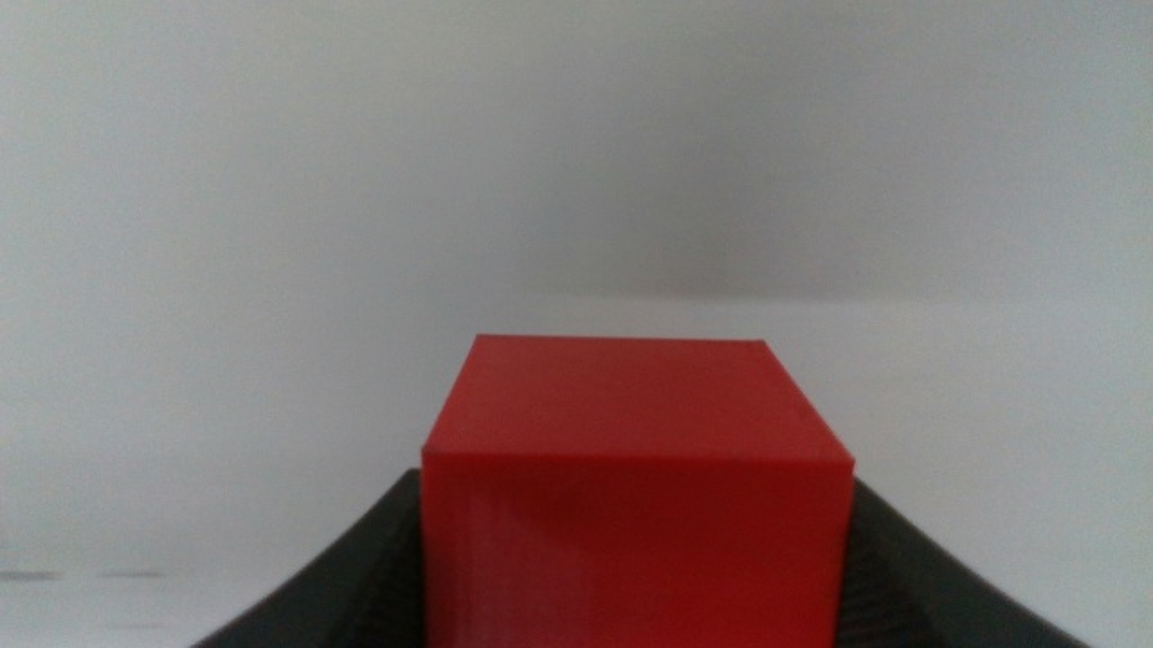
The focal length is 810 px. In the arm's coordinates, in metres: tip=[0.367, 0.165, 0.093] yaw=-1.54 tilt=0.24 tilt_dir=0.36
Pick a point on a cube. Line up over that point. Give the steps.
Cube: pixel (635, 486)
Going straight down, the gripper lands at: (622, 539)
Error right in the image ≈ 0.001 m
Error up in the image ≈ 0.012 m
Image right, in the arm's axes = (cos(yaw), sin(yaw)) = (cos(-1.54), sin(-1.54)) = (0.031, -1.000)
Image up, in the arm's axes = (-sin(yaw), cos(yaw)) = (1.000, 0.031)
Move = error right × image right + error up × image up = 0.001 × (0.031, -1.000) + 0.012 × (1.000, 0.031) = (0.012, -0.001) m
Target = tip + move = (0.367, 0.165) + (0.012, -0.001) = (0.379, 0.164) m
Distance to move = √(0.012² + (-0.001)²) = 0.012 m
Lined up before the move (within 0.02 m)? 0.012 < 0.02, so yes
